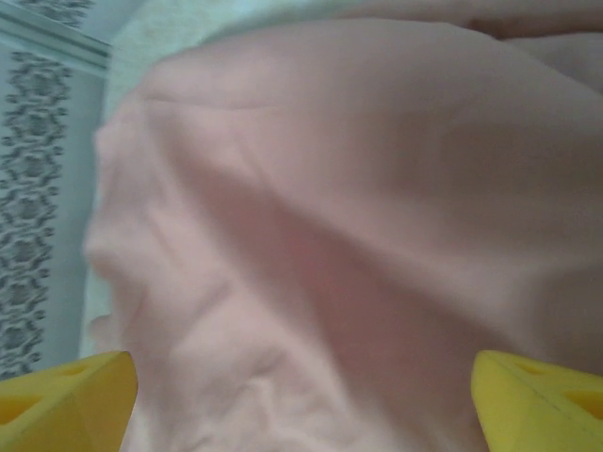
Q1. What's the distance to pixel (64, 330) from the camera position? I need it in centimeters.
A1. 54.0 centimeters.

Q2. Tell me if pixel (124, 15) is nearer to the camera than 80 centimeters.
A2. Yes.

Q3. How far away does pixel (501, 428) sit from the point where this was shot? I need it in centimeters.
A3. 8.2 centimeters.

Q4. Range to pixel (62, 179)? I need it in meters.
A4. 0.543 meters.

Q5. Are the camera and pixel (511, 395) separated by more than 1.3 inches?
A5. Yes.

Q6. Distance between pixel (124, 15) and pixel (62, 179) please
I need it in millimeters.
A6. 248 millimeters.

